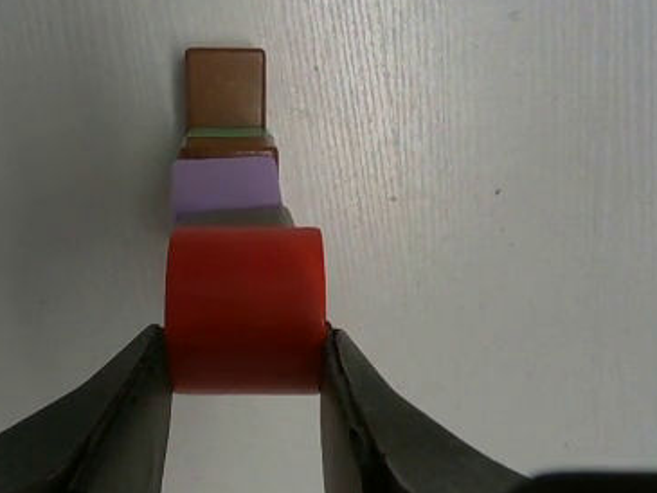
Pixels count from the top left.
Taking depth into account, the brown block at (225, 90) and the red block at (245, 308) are 16cm apart.
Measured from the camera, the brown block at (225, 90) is 28cm away.
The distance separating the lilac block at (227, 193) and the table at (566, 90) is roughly 18cm.
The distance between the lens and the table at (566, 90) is 31cm.
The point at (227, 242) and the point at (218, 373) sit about 3cm from each other.
